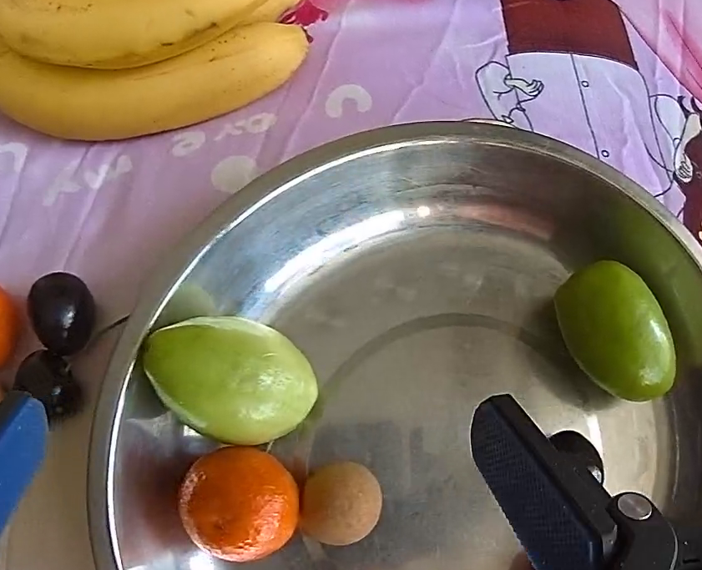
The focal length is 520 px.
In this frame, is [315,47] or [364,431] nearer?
[364,431]

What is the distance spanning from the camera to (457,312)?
0.191 m

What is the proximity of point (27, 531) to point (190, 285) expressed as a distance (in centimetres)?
12.1

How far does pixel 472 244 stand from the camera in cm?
19.8

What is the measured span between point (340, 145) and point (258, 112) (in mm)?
66

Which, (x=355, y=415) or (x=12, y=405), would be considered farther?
(x=355, y=415)

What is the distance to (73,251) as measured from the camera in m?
0.194

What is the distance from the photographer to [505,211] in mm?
194

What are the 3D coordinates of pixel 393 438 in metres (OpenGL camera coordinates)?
(0.016, -0.054, -0.176)

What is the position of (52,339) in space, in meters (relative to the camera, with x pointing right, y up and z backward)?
(-0.106, -0.022, -0.162)

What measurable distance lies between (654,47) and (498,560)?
0.275 m

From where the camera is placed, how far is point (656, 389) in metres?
0.159

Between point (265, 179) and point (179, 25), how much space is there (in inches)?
2.99

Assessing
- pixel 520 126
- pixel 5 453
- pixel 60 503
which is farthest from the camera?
pixel 520 126

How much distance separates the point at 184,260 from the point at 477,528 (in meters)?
0.139

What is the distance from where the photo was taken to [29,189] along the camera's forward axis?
20.3 centimetres

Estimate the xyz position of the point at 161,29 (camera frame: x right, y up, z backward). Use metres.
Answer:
(-0.072, 0.101, -0.174)

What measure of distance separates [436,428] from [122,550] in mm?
113

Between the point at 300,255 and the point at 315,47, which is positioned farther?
the point at 315,47

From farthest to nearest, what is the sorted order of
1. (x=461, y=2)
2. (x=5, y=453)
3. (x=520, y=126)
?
(x=461, y=2), (x=520, y=126), (x=5, y=453)

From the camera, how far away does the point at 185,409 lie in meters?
0.143

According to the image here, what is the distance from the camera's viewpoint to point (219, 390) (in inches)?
5.64

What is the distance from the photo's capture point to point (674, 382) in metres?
0.176
